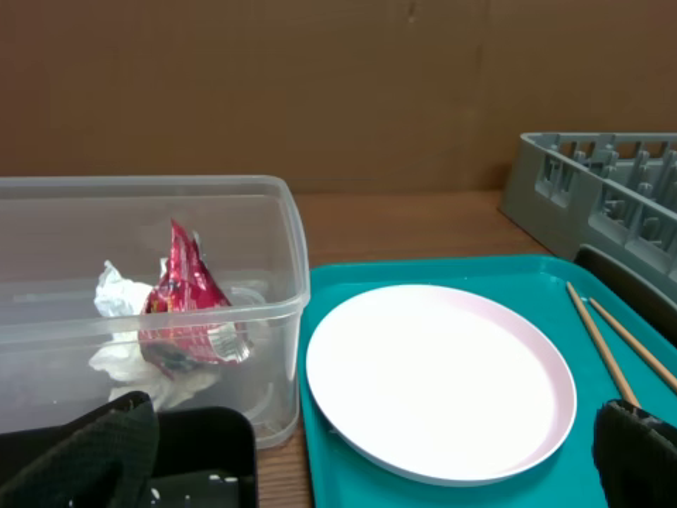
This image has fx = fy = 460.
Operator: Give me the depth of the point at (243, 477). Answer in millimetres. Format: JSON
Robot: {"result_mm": 258}
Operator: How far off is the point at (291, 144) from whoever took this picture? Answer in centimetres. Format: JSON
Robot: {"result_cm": 58.6}
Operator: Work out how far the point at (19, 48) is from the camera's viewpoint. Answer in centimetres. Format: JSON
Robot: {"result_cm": 49.0}
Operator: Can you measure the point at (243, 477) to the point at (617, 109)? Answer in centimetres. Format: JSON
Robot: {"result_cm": 69.3}
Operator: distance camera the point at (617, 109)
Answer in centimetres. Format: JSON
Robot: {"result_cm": 64.3}
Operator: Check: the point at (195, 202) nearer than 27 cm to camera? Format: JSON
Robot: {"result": false}
